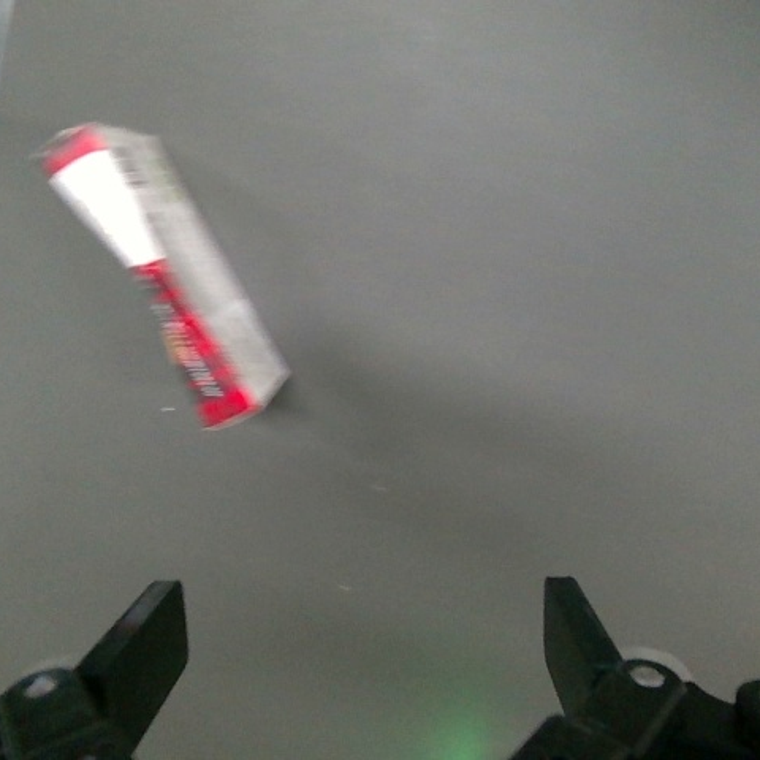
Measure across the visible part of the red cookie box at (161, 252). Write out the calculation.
True span ≈ 21.5 cm
Opposite edges: (80, 125), (261, 409)
Apparent span = √((261 − 80)² + (409 − 125)²) = 337 px
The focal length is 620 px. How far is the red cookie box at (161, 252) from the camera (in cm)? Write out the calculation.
Distance = focal length × true span / apparent span = 620 × 21.5 / 337 = 39.6 cm
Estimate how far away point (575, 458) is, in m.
0.538
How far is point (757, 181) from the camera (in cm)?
46.3
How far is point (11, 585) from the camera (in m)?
0.610
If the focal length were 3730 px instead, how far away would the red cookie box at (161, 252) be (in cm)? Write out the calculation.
Distance = focal length × true span / apparent span = 3730 × 21.5 / 337 = 238.0 cm
